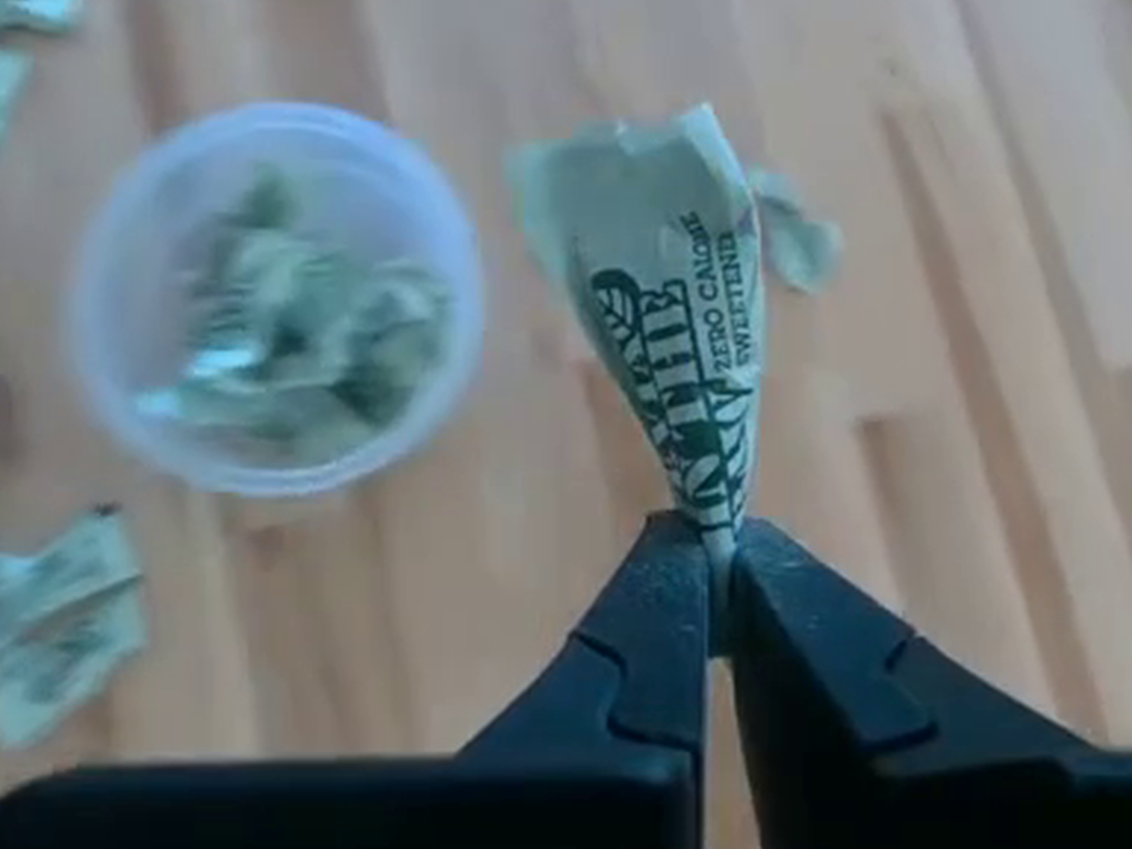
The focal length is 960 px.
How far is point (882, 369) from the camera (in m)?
0.352
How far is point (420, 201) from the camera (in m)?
0.270
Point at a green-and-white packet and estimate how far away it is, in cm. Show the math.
Pixel: (635, 204)
Edge pixels: (604, 365), (761, 283)
Span in the image = sqrt((761 - 604)^2 + (365 - 283)^2) = 177 px
True span ≈ 2.0 cm
Depth = focal length * true span / span in the image = 960 * 2.0 / 177 = 10.8 cm
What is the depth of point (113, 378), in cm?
24.8
